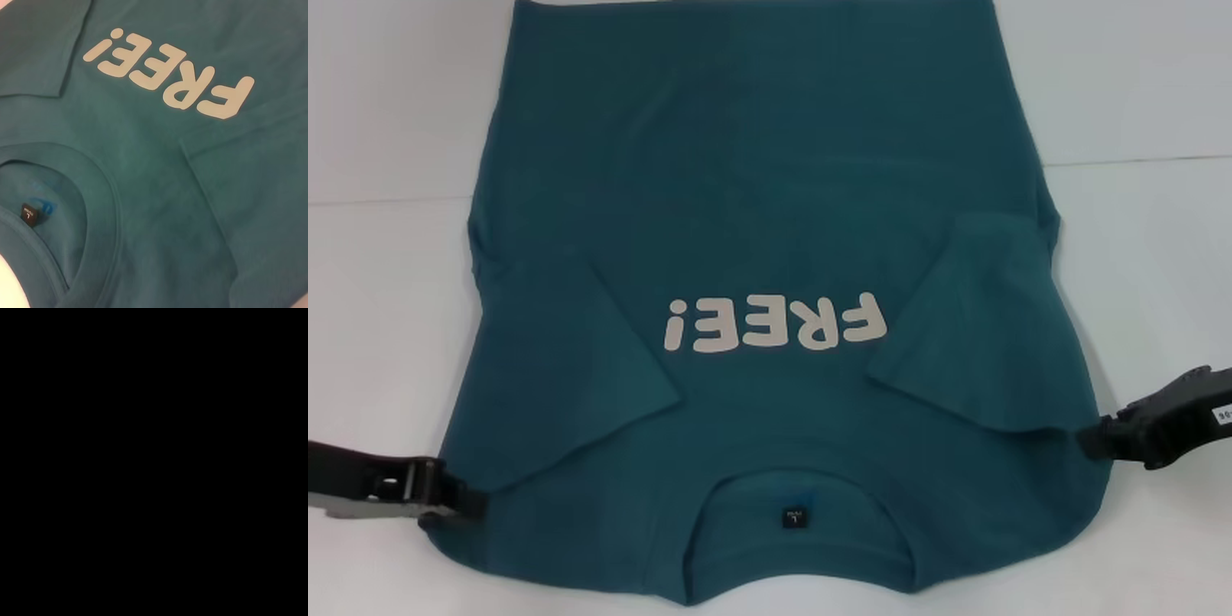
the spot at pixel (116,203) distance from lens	297 millimetres
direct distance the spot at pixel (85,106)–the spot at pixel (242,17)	172 millimetres
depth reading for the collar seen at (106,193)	305 millimetres
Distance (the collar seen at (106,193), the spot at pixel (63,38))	207 millimetres
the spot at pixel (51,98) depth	382 millimetres
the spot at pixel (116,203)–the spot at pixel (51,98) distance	145 millimetres
